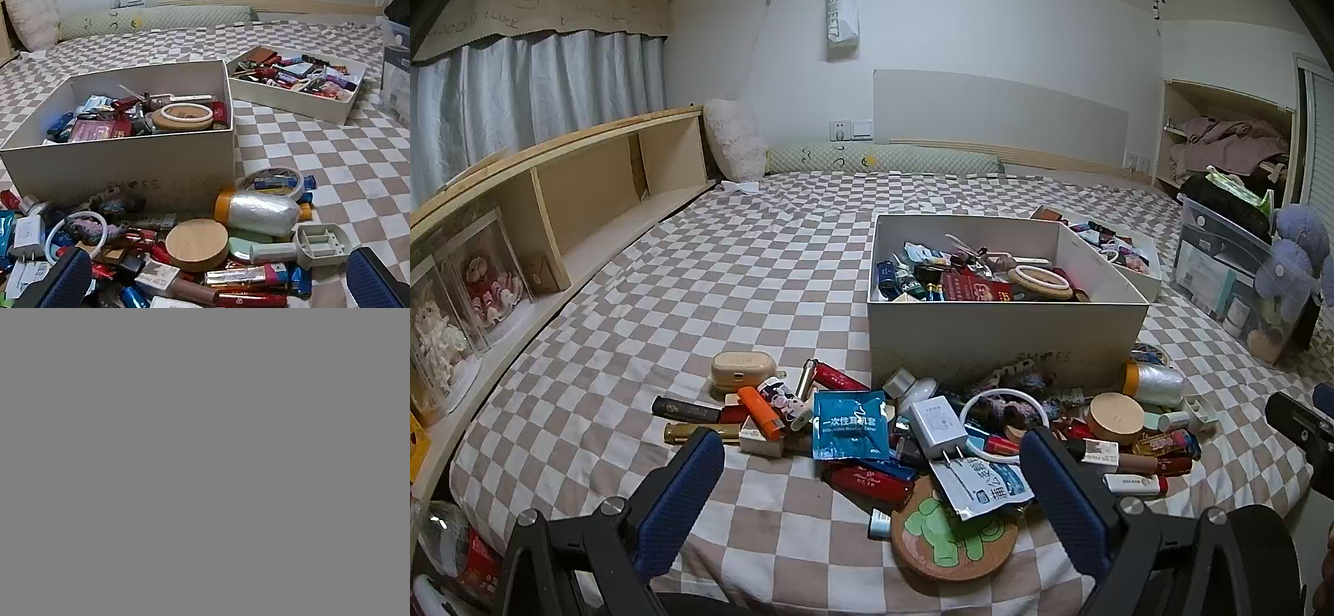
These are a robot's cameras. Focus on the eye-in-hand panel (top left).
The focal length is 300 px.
9 cm wide hole, the round wooden lid located at (197, 245) pass or not -> yes
Calculate the distance from the round wooden lid located at (197, 245) to the silver-wrapped bottle located at (259, 213). Measure in cm. Roughly is fine. -> The distance is about 7 cm.
What's the z-distance of the silver-wrapped bottle located at (259, 213) from the camera in cm? Roughly is fine. -> I'd say 31 cm.
From where this photo was taken, how far away is the round wooden lid located at (197, 245) in cm? Roughly is fine. -> Looks like 30 cm.
